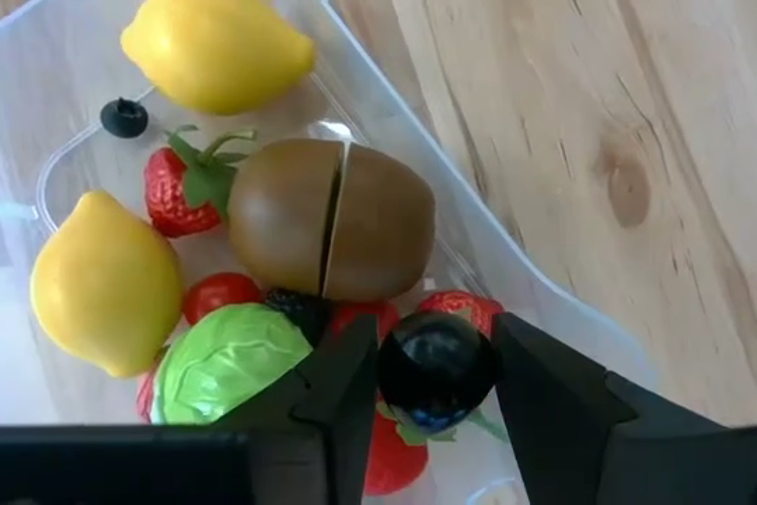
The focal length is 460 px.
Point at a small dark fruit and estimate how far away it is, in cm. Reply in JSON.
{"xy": [122, 117], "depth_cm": 16.5}
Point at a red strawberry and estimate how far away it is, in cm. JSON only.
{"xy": [396, 460], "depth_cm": 13.9}
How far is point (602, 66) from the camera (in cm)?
18.0
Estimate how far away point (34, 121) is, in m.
0.174
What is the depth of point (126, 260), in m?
0.140
